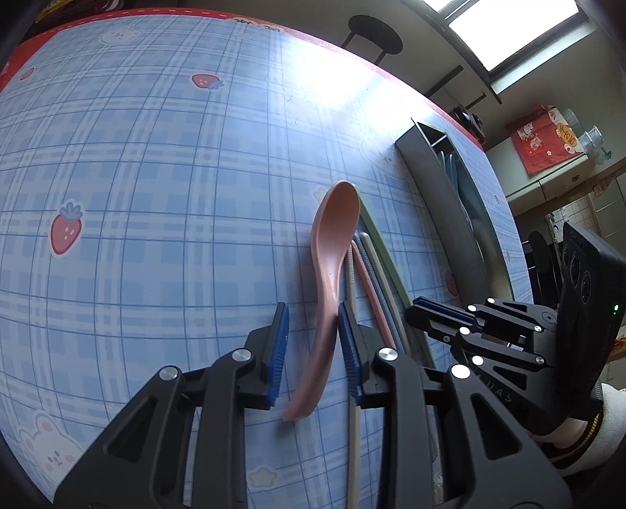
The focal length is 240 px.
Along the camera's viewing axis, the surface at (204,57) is 0.160 metres out.
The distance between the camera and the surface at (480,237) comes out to 0.260 metres.
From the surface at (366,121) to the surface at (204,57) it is 0.191 metres.
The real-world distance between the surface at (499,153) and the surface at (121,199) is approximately 2.146 metres.
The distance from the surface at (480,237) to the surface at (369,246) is 0.200 metres.
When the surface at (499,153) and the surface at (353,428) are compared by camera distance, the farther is the surface at (499,153).
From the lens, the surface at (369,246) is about 0.171 metres away.
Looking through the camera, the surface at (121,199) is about 0.101 metres away.
